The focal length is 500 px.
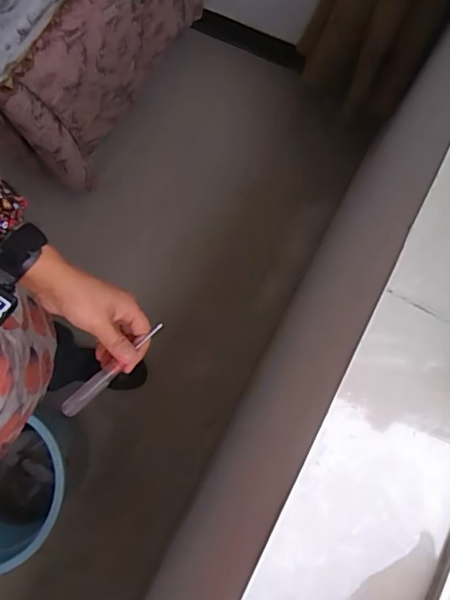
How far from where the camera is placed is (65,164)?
3.874 feet

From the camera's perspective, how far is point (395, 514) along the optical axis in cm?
34.9

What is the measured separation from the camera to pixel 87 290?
492mm

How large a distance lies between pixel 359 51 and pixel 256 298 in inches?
32.66

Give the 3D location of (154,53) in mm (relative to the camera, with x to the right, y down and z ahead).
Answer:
(-214, -743, 1407)

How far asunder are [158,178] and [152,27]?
529 millimetres

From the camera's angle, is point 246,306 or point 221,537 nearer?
point 221,537

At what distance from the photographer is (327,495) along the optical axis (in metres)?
0.35

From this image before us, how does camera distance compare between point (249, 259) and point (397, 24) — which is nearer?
point (397, 24)

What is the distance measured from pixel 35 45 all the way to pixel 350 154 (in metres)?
0.94

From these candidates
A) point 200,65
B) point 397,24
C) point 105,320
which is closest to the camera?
point 105,320

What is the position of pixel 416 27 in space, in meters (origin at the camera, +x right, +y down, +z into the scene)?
(0.423, -0.601, 1.015)

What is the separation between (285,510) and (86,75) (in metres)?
1.07

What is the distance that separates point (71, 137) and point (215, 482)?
1033 mm

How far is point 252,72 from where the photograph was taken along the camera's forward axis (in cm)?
154.7

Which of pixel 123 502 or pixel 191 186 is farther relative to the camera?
pixel 191 186

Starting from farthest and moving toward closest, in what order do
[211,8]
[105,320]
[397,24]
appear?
1. [211,8]
2. [397,24]
3. [105,320]

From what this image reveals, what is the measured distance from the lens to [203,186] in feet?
5.63

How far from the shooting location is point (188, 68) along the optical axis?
1620 mm

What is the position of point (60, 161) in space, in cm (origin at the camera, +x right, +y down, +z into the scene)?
(-39.6, -33.7, 116.9)

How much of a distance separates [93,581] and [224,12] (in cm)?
164.3

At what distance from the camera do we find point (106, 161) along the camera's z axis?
5.759ft

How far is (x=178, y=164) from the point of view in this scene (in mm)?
1717
